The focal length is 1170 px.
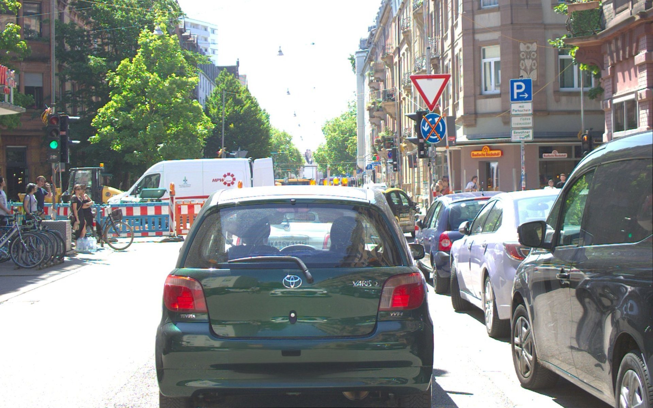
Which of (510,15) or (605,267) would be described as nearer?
(605,267)

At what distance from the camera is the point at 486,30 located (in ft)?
160

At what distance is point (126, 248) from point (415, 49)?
170 ft

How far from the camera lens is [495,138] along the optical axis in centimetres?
4864

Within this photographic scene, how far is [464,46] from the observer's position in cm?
5264

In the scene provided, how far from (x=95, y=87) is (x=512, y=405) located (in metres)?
63.1

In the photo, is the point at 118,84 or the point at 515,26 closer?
the point at 515,26

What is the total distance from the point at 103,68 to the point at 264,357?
2026 inches

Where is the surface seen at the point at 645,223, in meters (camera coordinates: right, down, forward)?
(1.68, 0.12, 6.12)

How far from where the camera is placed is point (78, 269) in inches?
911

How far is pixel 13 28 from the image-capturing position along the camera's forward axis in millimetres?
58633

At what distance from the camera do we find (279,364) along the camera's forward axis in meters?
6.49

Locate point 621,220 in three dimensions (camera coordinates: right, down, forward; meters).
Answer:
(1.65, 0.11, 6.46)

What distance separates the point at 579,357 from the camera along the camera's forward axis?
716 cm

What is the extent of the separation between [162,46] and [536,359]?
47310mm

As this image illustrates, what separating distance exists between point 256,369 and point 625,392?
2.02 metres

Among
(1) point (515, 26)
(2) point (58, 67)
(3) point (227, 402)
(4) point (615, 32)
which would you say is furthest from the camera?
(2) point (58, 67)

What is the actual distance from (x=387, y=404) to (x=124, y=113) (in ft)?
155

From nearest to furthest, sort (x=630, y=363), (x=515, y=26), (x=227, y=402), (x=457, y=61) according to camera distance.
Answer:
(x=630, y=363) → (x=227, y=402) → (x=515, y=26) → (x=457, y=61)

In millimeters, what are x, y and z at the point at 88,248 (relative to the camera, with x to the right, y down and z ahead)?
(-5711, 1175, 28254)

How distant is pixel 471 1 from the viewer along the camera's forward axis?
162ft

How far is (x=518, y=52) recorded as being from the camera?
47.5 m

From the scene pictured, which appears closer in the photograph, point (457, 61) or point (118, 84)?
point (457, 61)
